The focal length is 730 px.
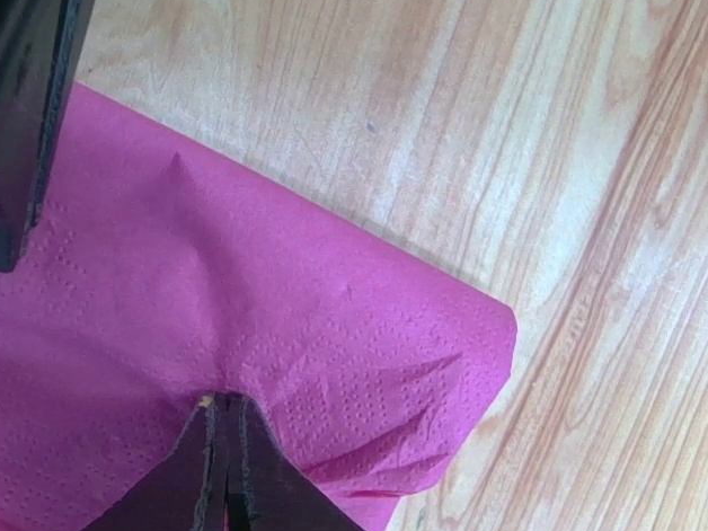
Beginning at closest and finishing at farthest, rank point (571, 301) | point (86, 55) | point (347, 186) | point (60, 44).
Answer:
point (60, 44) < point (86, 55) < point (347, 186) < point (571, 301)

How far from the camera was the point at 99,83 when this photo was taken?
13.6cm

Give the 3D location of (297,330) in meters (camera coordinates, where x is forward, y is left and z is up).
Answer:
(0.148, 0.012, -0.013)

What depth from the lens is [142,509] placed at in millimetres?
83

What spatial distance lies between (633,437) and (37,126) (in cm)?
15.8

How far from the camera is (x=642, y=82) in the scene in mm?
175

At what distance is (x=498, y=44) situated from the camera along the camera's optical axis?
162mm

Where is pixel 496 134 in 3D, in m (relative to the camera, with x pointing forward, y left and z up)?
(0.165, -0.029, 0.027)

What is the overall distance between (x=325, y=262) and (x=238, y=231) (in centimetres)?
1.9

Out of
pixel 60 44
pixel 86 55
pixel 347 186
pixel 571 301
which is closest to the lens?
pixel 60 44

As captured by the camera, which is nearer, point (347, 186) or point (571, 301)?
point (347, 186)

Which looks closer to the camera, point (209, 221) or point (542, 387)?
point (209, 221)

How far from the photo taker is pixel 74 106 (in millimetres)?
131

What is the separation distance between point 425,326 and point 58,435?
0.259 ft

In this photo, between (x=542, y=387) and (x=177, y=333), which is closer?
(x=177, y=333)

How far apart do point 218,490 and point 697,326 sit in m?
0.14

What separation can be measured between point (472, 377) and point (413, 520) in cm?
3.7

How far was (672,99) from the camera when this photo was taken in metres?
0.18

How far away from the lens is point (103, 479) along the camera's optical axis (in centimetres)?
14.0

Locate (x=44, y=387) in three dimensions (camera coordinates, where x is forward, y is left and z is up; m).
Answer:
(0.135, 0.061, -0.024)

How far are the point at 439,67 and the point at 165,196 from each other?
6.3 cm

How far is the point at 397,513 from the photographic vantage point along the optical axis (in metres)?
0.17

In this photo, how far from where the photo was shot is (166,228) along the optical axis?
0.14 meters
